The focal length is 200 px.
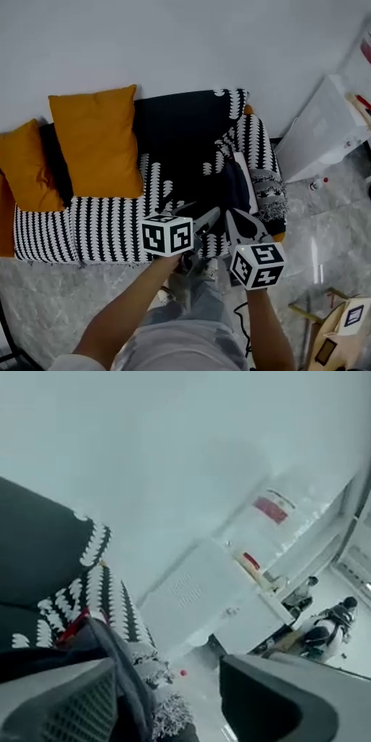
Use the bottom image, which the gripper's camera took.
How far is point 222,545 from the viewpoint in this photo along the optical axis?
2.921 feet

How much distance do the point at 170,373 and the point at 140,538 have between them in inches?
20.88

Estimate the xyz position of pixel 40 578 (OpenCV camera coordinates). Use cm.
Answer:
(-39.4, 6.0, 47.4)

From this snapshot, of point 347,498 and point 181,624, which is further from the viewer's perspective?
point 347,498

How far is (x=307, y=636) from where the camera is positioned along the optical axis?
1.963 meters

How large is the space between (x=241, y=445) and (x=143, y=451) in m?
0.398

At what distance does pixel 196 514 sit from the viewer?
0.819m

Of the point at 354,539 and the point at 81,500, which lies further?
the point at 354,539

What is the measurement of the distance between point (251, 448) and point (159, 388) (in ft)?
1.500

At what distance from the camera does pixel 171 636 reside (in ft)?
2.777

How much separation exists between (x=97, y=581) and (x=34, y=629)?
0.228 m

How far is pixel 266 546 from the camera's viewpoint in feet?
2.662

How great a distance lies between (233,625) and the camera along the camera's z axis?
1.807 m

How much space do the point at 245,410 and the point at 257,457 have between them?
0.226 m

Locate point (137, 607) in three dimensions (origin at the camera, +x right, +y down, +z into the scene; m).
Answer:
(-0.244, 0.261, 1.006)

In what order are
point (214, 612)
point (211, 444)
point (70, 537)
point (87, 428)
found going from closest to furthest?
point (87, 428), point (70, 537), point (211, 444), point (214, 612)

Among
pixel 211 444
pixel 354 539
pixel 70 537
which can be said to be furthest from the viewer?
pixel 354 539

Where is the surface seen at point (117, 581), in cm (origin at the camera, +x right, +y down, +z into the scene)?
(-20.8, 7.7, 59.6)

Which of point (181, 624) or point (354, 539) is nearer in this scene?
point (181, 624)

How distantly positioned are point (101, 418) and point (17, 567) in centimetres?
42.9

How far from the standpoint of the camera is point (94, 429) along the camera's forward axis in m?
0.419

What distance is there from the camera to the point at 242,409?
1.989ft

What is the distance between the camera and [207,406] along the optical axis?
539mm
